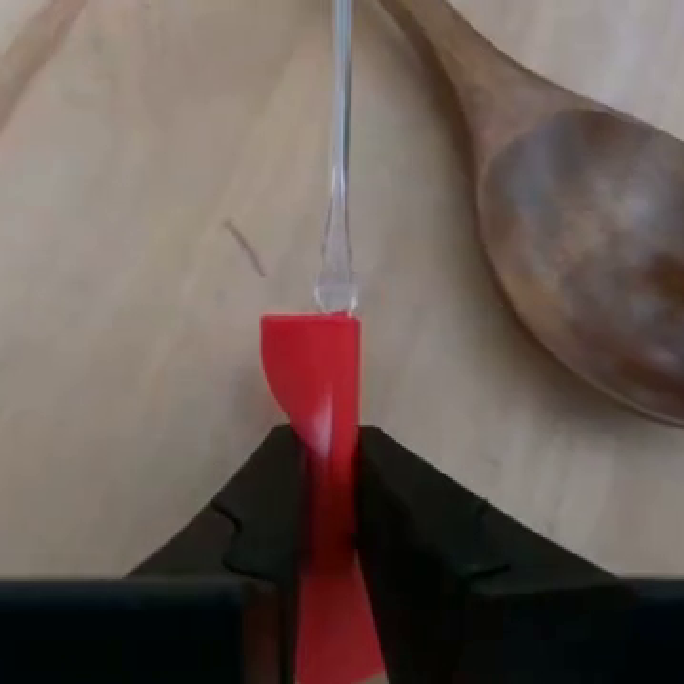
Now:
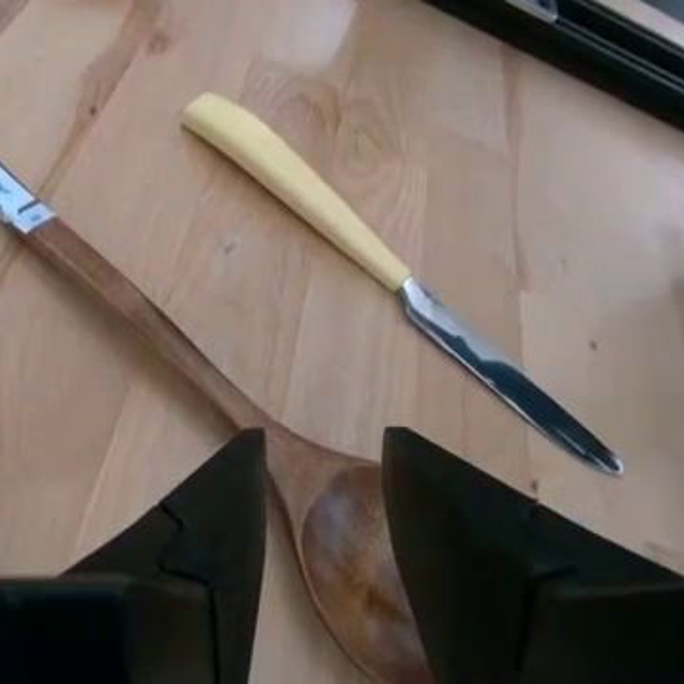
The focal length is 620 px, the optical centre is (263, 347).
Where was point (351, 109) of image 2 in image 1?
out of view
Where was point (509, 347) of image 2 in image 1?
out of view
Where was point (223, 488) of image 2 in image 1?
on the gripper
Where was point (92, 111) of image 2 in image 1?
out of view
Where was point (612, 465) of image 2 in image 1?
out of view
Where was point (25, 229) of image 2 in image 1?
out of view
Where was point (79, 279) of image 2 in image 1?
out of view
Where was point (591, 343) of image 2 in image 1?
out of view
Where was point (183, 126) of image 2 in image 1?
out of view
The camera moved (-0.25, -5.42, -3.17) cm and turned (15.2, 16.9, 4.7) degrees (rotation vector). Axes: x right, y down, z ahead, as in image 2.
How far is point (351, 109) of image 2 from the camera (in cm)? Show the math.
Same point in image 1: out of view, so can't triangulate
Estimated depth ≈ 29.0 cm
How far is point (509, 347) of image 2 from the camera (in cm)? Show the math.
Same point in image 1: out of view, so can't triangulate
Estimated depth ≈ 24.6 cm
